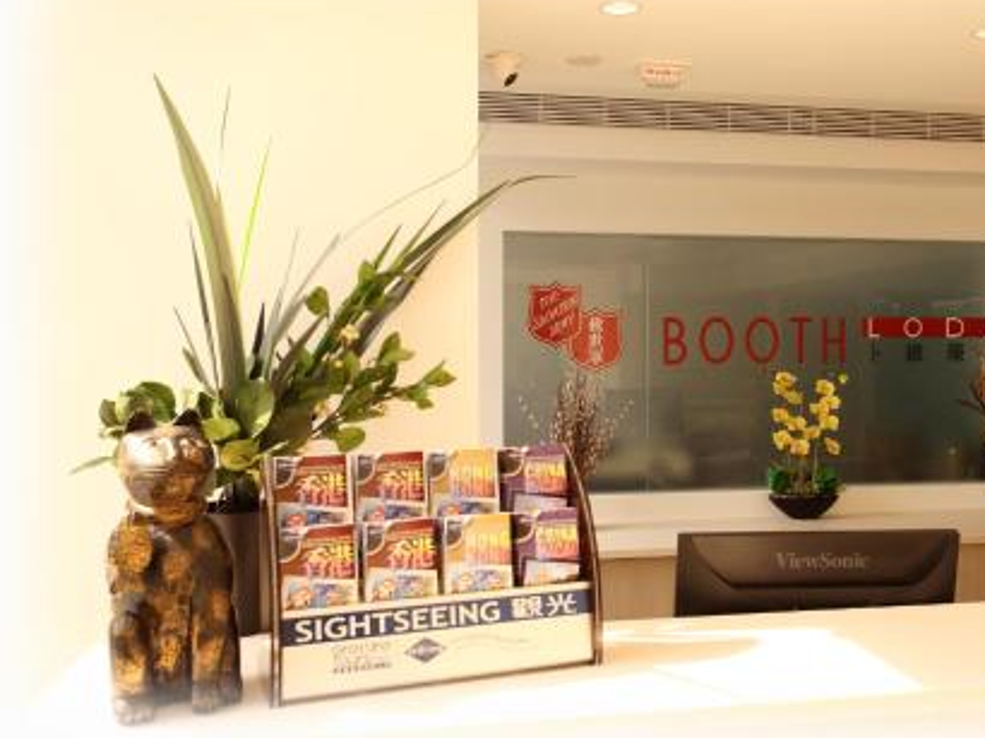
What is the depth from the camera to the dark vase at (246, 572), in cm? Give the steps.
Edge pixels: (238, 511), (266, 631)
True span across the view ≈ 18.6 cm
Apparent span = √((266 - 238)² + (631 - 511)²) = 123 px
Focal length ≈ 1060 px
Distance = focal length × true span / apparent span = 1060 × 18.6 / 123 = 160.3 cm
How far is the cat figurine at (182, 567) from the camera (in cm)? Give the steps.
Edge pixels: (143, 412), (169, 703)
True span across the view ≈ 35.8 cm
Apparent span = √((169 - 143)² + (703 - 412)²) = 292 px
Distance = focal length × true span / apparent span = 1060 × 35.8 / 292 = 130.0 cm
